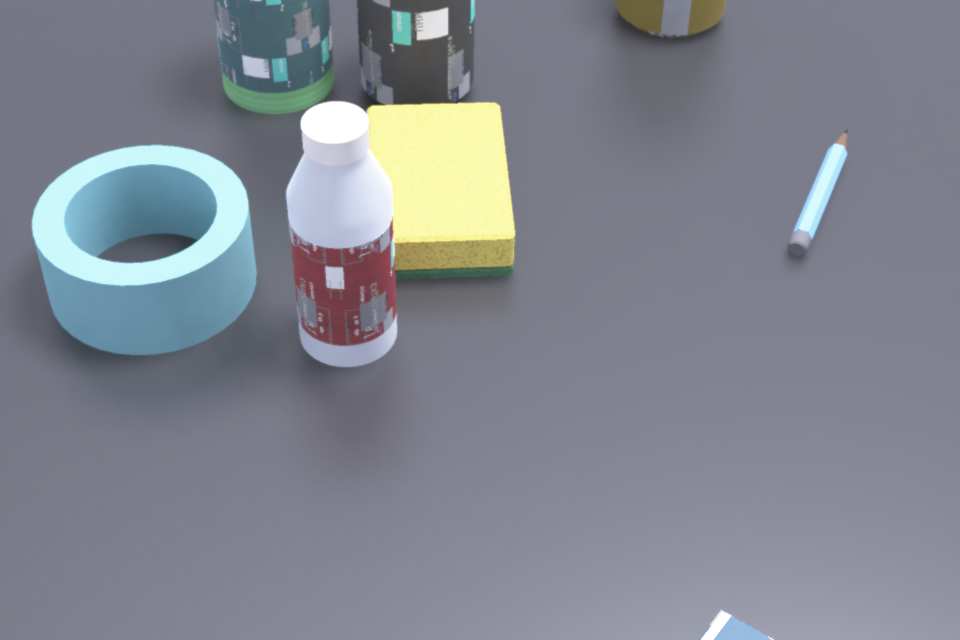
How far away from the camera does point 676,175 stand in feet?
2.91

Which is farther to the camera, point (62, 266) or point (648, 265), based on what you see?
point (648, 265)

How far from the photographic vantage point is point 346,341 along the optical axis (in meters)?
0.77

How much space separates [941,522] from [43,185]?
509mm

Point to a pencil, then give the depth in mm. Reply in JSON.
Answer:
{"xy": [818, 197], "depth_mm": 860}

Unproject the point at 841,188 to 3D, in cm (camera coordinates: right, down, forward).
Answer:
(20.3, -7.4, 88.2)

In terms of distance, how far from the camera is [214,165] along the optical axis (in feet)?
2.67

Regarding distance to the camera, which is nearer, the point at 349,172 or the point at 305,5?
the point at 349,172

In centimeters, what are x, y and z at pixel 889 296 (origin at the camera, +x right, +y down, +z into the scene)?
(21.4, -1.2, 82.0)

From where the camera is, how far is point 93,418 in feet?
2.47

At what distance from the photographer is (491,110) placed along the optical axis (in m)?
0.88

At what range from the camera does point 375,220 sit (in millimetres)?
721

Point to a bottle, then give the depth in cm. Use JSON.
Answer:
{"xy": [342, 240], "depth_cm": 72.0}

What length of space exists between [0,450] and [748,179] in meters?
0.43

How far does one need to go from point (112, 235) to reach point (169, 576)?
8.82 inches

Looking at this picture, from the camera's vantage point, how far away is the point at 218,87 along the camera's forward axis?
3.088ft

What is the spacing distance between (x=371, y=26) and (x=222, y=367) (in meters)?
0.23

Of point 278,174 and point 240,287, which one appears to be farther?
point 278,174

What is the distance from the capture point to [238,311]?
801 millimetres
